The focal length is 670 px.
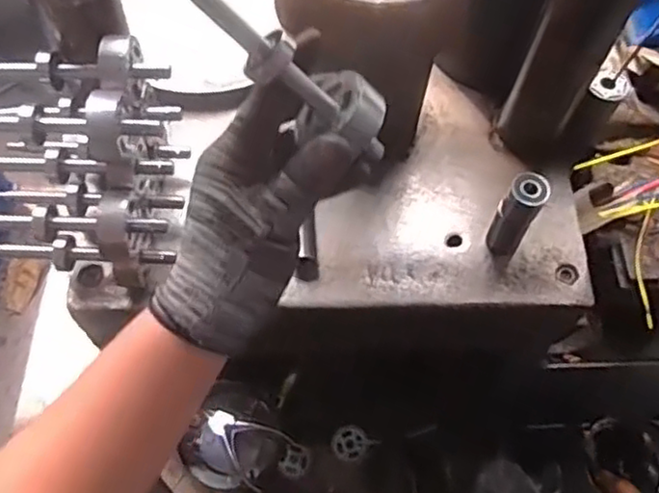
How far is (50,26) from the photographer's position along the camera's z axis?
1.664 ft

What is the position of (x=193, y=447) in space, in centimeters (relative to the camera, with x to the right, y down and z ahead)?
(-16.5, 24.3, 81.2)

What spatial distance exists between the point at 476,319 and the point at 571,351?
0.202 m

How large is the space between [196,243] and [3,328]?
781mm

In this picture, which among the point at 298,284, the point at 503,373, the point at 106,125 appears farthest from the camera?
the point at 503,373

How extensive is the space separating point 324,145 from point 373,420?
672mm

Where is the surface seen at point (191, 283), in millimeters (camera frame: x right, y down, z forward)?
(-75, 20, 364)

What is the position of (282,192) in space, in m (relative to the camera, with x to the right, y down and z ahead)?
(-0.025, -0.029, 0.362)

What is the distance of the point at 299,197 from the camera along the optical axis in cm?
36.4

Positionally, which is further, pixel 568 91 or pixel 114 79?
pixel 568 91

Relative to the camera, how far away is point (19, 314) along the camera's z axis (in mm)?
1025

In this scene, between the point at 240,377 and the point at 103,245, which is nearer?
the point at 103,245

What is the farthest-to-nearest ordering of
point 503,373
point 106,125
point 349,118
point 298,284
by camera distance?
1. point 503,373
2. point 298,284
3. point 106,125
4. point 349,118

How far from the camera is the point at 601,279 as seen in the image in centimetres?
74.2

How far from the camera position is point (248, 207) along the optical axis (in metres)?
0.359

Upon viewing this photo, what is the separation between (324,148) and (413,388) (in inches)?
25.95

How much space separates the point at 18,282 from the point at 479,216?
2.445 ft

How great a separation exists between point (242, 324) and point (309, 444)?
2.044 ft

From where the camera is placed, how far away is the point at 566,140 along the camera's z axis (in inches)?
25.52

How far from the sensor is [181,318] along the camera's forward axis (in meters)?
0.363

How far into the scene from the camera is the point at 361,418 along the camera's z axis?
3.147 feet

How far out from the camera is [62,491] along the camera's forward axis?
1.214 feet
